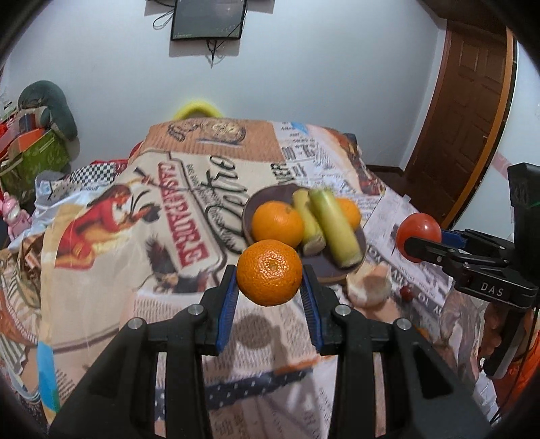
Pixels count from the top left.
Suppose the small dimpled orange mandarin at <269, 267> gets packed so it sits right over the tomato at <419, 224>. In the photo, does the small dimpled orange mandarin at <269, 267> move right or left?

right

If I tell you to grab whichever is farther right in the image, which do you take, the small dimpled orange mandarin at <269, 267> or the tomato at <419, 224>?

the tomato

